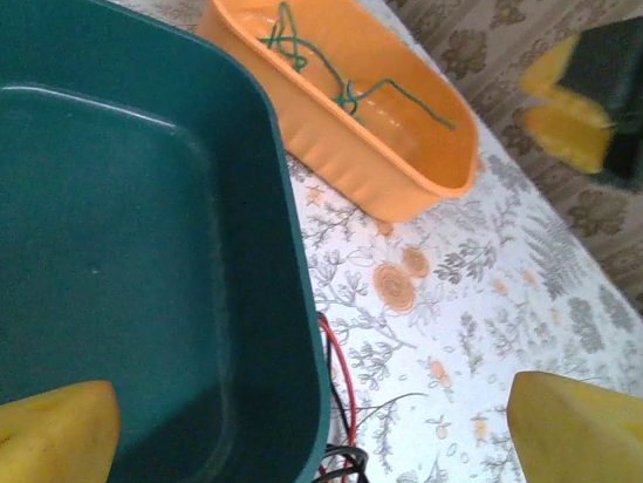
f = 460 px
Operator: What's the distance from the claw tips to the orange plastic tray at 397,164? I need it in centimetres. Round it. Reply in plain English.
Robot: Distance from the fingertips to the orange plastic tray at 397,164: 24 centimeters.
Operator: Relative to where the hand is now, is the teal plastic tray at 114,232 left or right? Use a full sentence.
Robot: With the gripper as reference, the teal plastic tray at 114,232 sits to the left.
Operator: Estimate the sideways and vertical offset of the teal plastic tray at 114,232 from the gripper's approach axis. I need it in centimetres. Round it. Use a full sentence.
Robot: To center the teal plastic tray at 114,232 on the tool axis, the gripper moves 10 centimeters to the left and 3 centimeters down.
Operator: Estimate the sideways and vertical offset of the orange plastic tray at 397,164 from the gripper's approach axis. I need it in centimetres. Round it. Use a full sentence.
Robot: To line the gripper up with the orange plastic tray at 397,164 in its own frame, it should move 6 centimeters to the right and 2 centimeters down.
